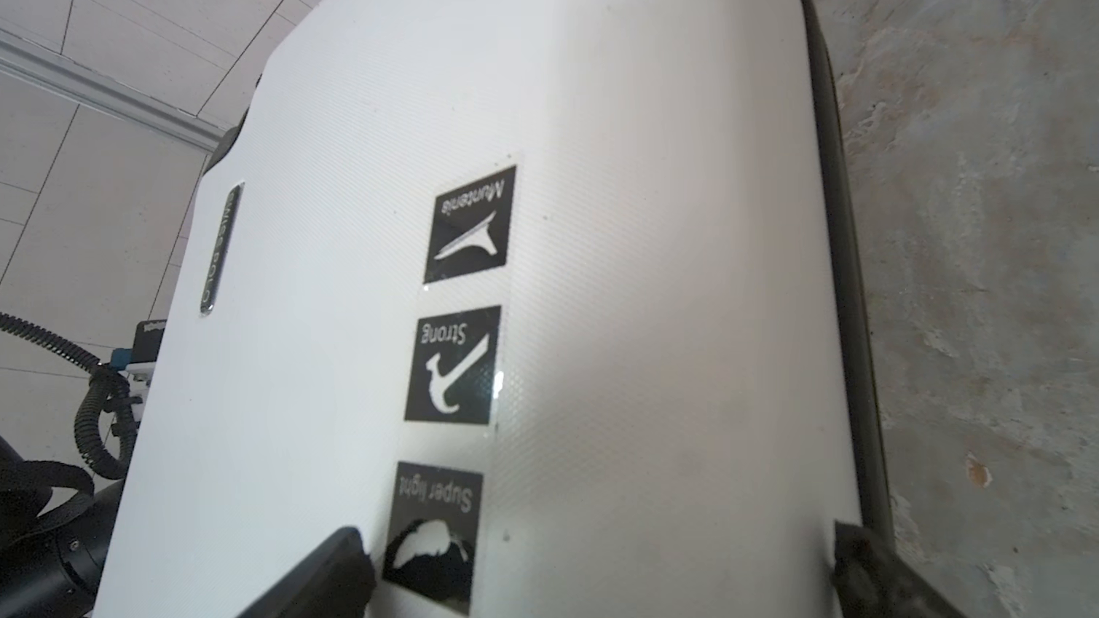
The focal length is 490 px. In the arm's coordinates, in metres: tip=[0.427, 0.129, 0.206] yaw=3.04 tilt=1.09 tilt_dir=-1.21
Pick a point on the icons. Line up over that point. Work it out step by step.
Icons: pixel (455, 361)
Spot straight below the gripper: (582, 558)
Error right in the image ≈ -0.011 m
Error up in the image ≈ 0.033 m
Image right, in the arm's axes = (cos(yaw), sin(yaw)) = (cos(3.04), sin(3.04)) = (-0.995, 0.101)
Image up, in the arm's axes = (-sin(yaw), cos(yaw)) = (-0.101, -0.995)
Move = error right × image right + error up × image up = -0.011 × (-0.995, 0.101) + 0.033 × (-0.101, -0.995) = (0.008, -0.034) m
Target = tip + move = (0.427, 0.129) + (0.008, -0.034) = (0.435, 0.095) m
Length of the move = √(0.008² + (-0.034)²) = 0.035 m
Lined up to begin with (within 0.02 m)? 0.035 ≥ 0.02, so no
